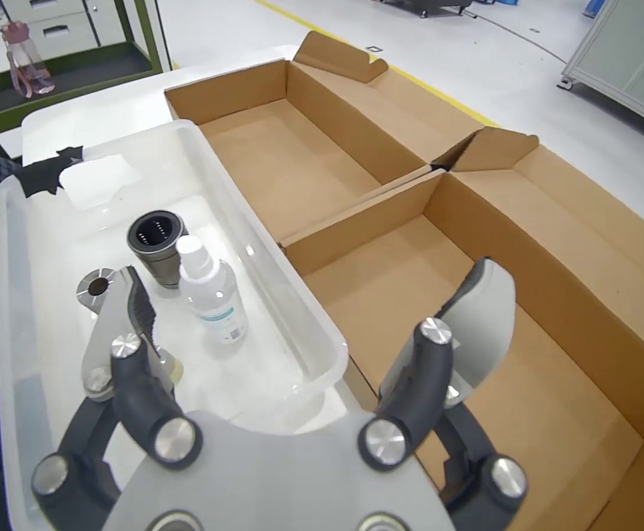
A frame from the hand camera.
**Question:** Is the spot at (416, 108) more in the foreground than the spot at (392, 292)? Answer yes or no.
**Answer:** no

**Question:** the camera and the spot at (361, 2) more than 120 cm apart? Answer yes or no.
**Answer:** yes

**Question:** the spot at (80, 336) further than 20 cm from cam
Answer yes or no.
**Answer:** yes

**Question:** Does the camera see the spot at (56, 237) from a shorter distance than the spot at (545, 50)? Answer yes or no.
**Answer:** yes

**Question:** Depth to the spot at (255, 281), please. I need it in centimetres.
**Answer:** About 30.3 cm.

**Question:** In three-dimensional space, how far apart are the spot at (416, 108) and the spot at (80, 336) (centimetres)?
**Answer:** About 62.5 cm apart.

